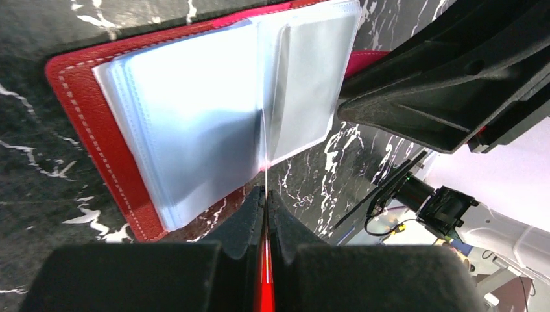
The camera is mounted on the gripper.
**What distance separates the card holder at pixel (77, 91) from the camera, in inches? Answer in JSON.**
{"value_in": 3.5}

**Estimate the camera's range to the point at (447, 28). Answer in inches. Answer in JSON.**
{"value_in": 6.4}

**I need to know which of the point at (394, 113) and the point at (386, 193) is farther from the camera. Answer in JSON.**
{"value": "point at (386, 193)"}

